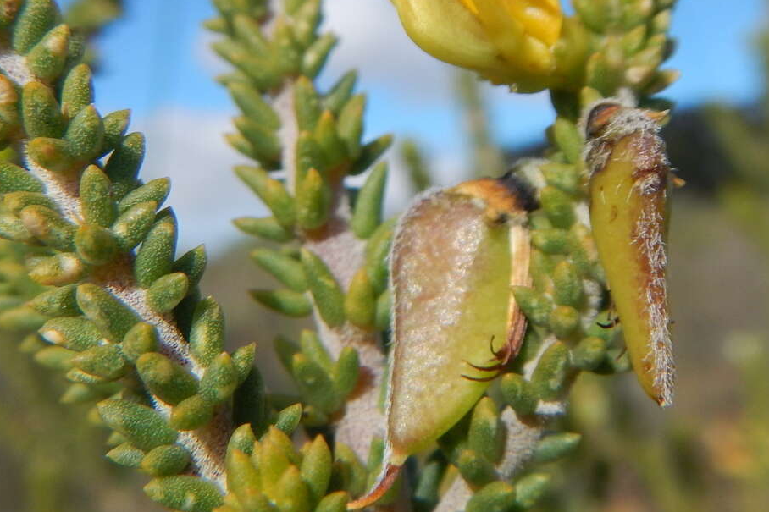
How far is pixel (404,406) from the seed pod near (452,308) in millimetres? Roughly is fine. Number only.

4

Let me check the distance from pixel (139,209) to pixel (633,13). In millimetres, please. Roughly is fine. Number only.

20

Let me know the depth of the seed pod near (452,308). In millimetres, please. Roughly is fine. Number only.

35

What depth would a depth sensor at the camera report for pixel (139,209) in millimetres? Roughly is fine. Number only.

33

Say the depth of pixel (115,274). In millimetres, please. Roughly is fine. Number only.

33

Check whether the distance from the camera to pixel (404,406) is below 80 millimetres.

Yes.

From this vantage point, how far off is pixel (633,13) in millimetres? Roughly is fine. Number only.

38

